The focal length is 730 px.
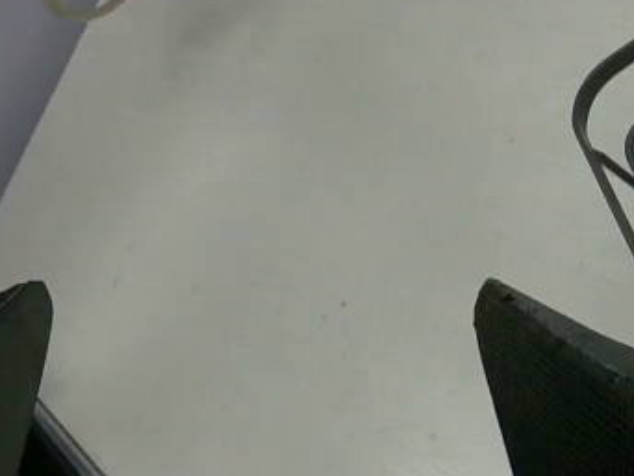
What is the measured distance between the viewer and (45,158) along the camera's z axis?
28.84 inches

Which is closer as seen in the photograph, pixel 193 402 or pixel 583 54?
pixel 583 54

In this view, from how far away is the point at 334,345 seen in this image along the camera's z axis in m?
0.433

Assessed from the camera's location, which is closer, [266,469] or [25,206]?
[266,469]

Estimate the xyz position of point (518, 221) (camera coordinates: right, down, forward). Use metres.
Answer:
(0.103, -0.009, 0.386)

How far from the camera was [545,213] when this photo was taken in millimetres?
377

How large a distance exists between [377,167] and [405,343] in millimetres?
113

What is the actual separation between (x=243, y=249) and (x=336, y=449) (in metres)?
0.157

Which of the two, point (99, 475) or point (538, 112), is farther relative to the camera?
point (99, 475)

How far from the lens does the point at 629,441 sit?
8.8 cm

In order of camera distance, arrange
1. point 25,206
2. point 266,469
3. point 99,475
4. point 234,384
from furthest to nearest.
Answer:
point 25,206 → point 99,475 → point 234,384 → point 266,469

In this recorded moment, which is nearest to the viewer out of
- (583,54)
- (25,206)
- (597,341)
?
(597,341)

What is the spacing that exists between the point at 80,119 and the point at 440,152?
42.2 cm

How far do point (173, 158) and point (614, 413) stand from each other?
0.529 meters

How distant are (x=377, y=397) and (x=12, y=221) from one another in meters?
0.491

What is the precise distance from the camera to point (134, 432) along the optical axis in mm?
517

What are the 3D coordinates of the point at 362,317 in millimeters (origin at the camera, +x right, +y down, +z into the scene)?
(25, 45, 427)

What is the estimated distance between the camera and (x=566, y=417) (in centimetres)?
10.7

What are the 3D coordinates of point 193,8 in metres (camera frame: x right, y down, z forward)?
(-0.112, -0.209, 0.646)

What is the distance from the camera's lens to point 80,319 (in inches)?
23.75

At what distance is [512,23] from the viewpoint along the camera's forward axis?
0.425m

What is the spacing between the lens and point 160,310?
541 millimetres
